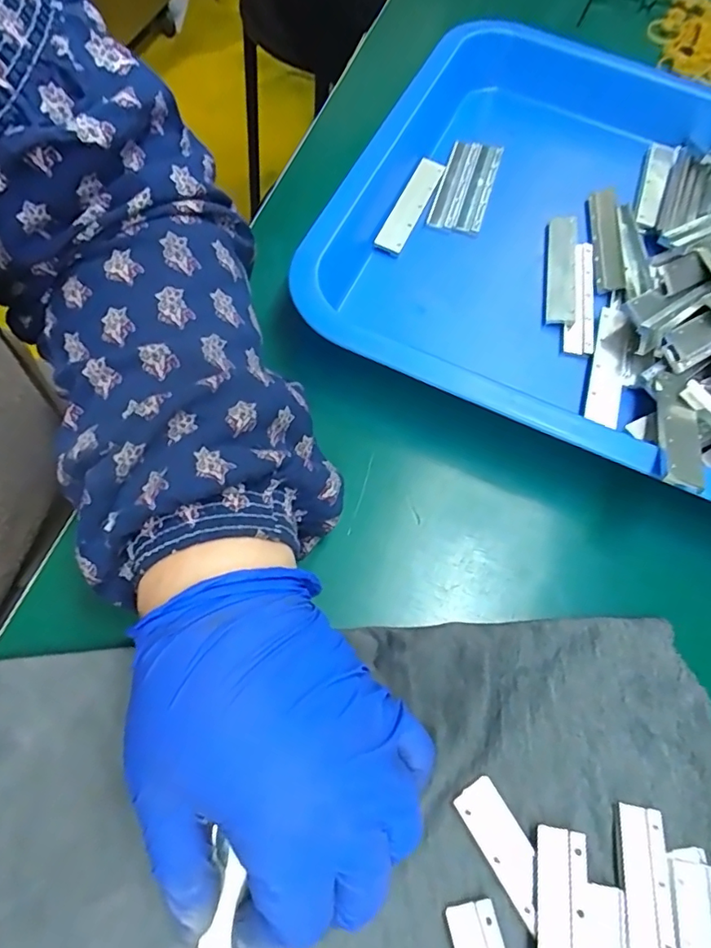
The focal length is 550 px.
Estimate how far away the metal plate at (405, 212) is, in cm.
33.4
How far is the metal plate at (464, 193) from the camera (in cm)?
34.7
